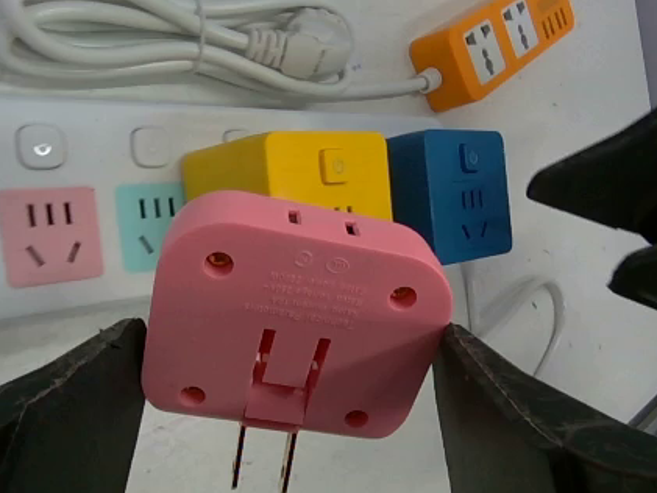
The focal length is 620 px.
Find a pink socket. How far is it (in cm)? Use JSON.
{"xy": [52, 237], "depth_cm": 21.6}
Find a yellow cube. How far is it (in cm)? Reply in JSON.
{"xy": [286, 169], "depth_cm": 20.9}
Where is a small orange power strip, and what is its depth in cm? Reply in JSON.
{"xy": [497, 35], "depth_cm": 39.4}
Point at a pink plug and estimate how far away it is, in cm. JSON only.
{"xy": [295, 292], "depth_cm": 12.7}
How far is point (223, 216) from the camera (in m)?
0.122
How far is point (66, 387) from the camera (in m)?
0.101
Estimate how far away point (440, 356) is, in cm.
13.8
